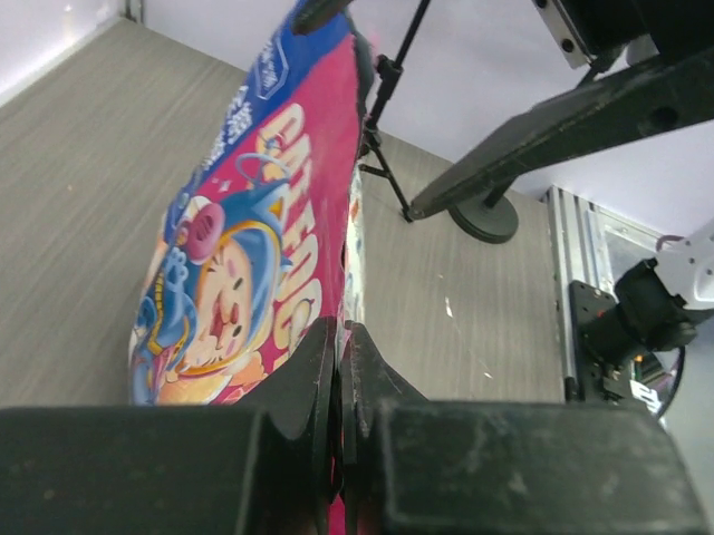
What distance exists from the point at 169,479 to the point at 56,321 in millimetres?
449

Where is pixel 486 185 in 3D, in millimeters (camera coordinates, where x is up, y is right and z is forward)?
(28, 45, 167)

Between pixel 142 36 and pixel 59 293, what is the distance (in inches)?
17.66

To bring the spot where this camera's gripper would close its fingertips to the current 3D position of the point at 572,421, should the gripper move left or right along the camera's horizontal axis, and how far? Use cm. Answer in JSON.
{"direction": "right", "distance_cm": 2.2}

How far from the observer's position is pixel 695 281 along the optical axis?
47.2cm

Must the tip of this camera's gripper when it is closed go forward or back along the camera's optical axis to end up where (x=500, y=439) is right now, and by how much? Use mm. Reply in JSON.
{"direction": "back", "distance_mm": 117}

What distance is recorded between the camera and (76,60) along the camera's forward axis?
60.9 centimetres

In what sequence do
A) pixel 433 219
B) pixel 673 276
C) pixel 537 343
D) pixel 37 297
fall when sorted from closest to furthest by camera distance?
1. pixel 37 297
2. pixel 673 276
3. pixel 537 343
4. pixel 433 219

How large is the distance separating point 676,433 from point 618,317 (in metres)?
0.158

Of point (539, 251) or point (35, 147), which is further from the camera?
point (539, 251)

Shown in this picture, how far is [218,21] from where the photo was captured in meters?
0.727

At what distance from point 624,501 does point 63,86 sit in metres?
0.701

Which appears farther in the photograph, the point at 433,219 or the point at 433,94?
the point at 433,94

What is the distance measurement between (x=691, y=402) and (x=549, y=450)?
2.403 feet

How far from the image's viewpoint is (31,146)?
0.504m

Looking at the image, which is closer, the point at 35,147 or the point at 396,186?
the point at 35,147

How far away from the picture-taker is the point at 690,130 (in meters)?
0.710

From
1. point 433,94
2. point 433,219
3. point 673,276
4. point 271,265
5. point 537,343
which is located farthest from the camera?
point 433,94

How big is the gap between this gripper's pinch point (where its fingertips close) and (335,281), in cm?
1.4

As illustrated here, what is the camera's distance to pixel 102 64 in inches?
24.46

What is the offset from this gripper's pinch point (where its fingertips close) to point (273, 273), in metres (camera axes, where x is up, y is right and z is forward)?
(0.016, -0.026, 0.042)

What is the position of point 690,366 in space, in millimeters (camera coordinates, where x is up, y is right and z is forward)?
(-134, 452, 660)

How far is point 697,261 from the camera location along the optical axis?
0.470m

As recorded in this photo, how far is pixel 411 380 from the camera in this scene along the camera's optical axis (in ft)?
1.625

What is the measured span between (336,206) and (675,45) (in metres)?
0.113

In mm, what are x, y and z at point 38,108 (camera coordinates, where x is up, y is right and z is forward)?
(182, -365, 538)

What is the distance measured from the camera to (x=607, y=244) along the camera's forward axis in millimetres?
769
